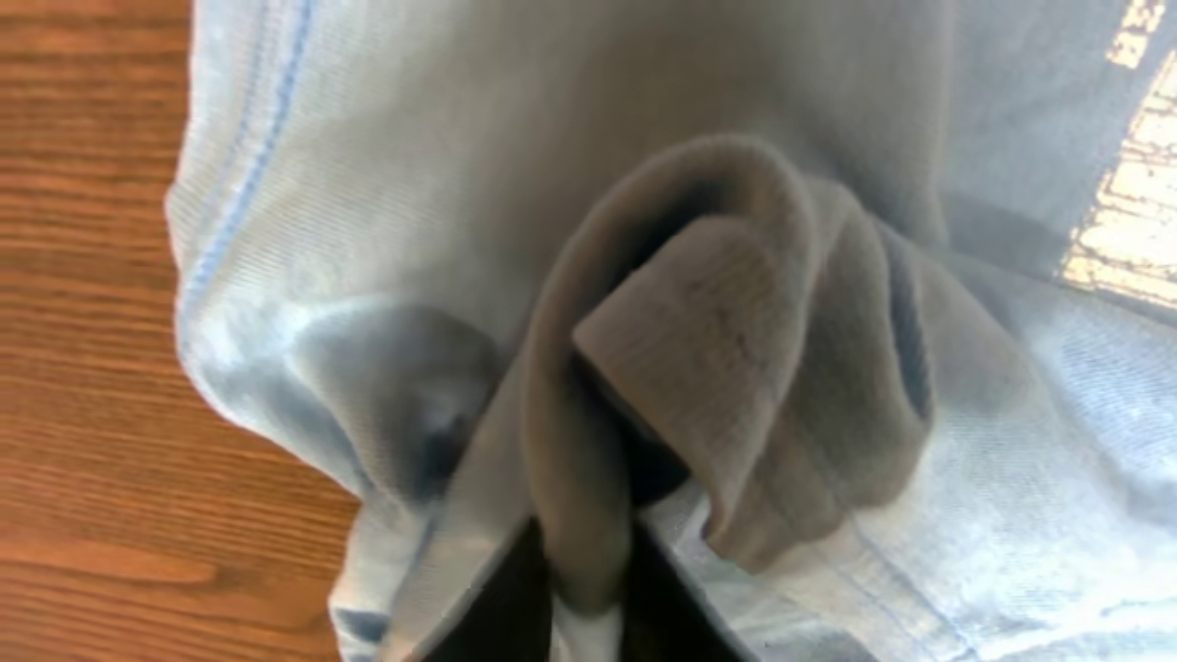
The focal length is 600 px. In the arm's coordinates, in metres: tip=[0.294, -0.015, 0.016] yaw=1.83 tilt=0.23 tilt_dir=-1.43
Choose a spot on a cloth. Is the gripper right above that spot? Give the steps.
Cloth: at (418, 201)
Where the gripper would land: (585, 544)
Gap right in the picture ≈ -0.034 m
Gap up in the picture ≈ 0.048 m
Picture right, in the arm's axes = (cos(yaw), sin(yaw)) = (cos(1.83), sin(1.83)) = (-0.256, 0.967)
Picture up, in the arm's axes = (-sin(yaw), cos(yaw)) = (-0.967, -0.256)
Move = gap right × picture right + gap up × picture up = -0.034 × (-0.256, 0.967) + 0.048 × (-0.967, -0.256) = (-0.038, -0.045) m
New position = tip + move = (0.294, -0.015) + (-0.038, -0.045) = (0.256, -0.060) m
Length of the move = √((-0.038)² + (-0.045)²) = 0.059 m
Lined up (within 0.02 m)? 0.059 ≥ 0.02, so no
